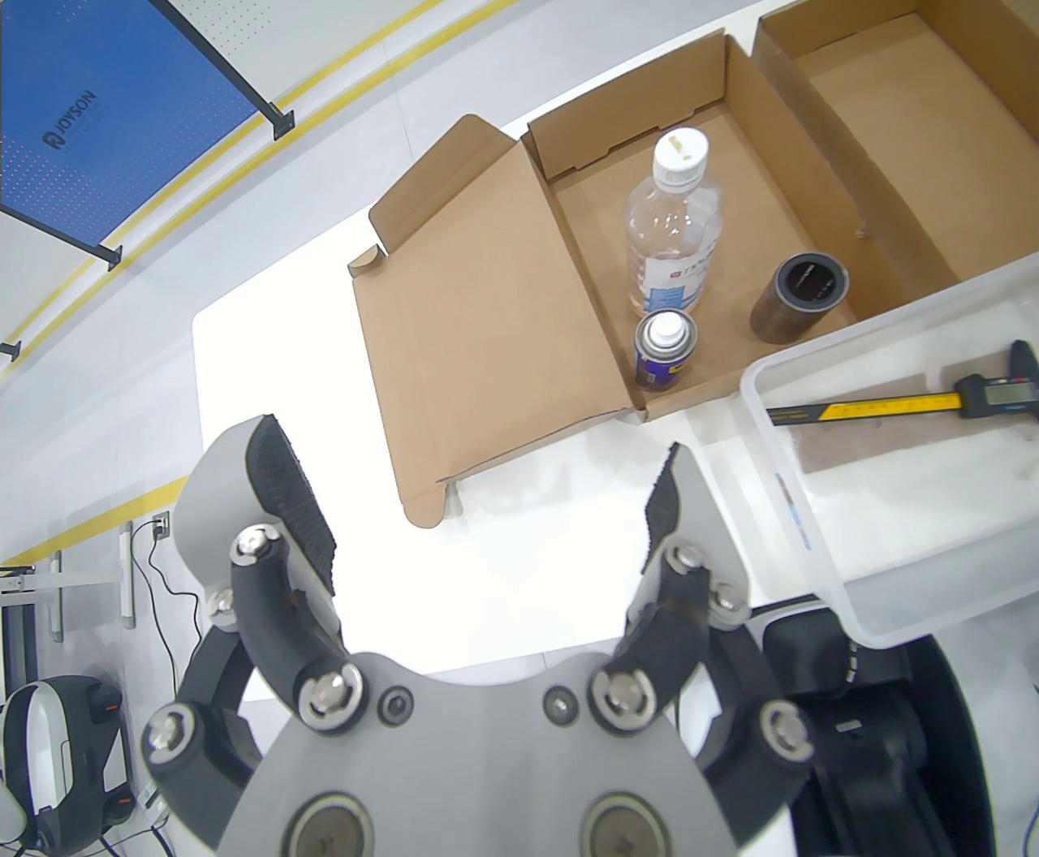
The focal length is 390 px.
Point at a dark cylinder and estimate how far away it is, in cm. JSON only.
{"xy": [799, 299], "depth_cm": 30.6}
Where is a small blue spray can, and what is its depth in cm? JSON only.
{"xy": [666, 350], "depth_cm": 28.4}
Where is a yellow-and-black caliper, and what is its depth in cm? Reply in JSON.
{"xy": [885, 406], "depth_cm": 30.5}
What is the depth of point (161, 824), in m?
1.43
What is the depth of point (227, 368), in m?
0.58
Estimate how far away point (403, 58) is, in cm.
172.0
